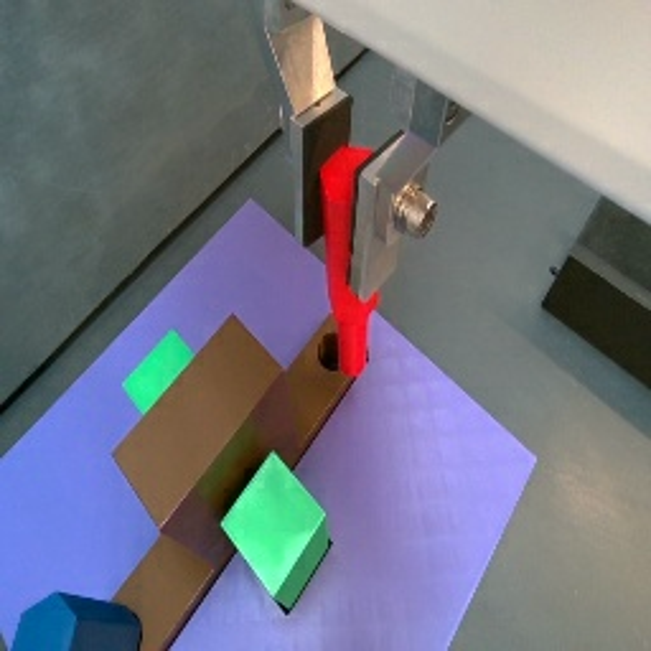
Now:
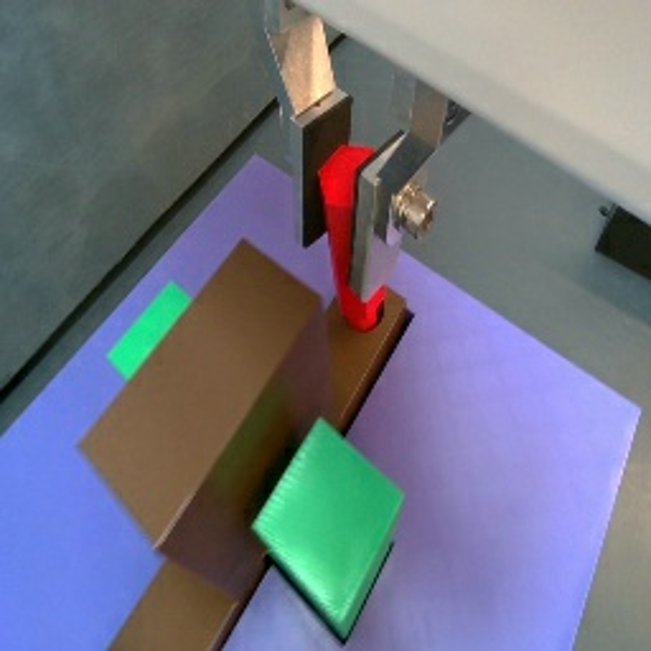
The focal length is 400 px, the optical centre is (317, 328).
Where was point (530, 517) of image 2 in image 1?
[438, 533]
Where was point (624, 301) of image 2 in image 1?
[558, 354]
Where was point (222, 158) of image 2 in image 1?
[225, 184]
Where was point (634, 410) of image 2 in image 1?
[531, 458]
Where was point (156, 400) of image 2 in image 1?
[157, 434]
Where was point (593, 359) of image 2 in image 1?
[525, 403]
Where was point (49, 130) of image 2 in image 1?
[76, 159]
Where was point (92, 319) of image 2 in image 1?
[106, 322]
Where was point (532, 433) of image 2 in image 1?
[450, 467]
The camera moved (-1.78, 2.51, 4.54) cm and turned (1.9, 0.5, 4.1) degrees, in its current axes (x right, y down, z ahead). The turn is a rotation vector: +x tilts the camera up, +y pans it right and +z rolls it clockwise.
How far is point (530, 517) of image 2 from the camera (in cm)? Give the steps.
Same point in image 1: (438, 533)
Lens distortion: small, but non-square pixels can throw off triangulation
Estimated depth ≈ 15.5 cm
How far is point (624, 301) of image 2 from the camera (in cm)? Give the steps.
Same point in image 1: (558, 354)
Lens distortion: small
With the camera's turn undone = (558, 354) rotated by (-1.9, -0.5, -4.1) degrees = (555, 350)
Parallax in x = 555 - 624 = -69 px
Pixels from centre = 555 - 317 = 238 px
Depth = (focal length * move right - pixels from centre * move ahead) / parallax = (400 * (-1.78) - 238 * 4.54) / (-69) = (-712 - 1080.52) / (-69) = -1792.52 / (-69) = 26.0 cm
